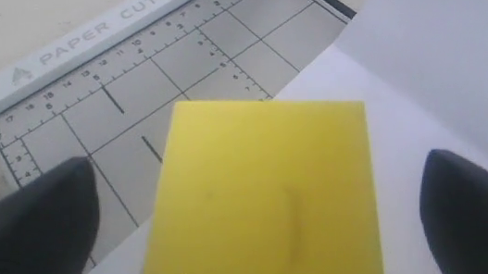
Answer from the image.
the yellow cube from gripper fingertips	1.3cm
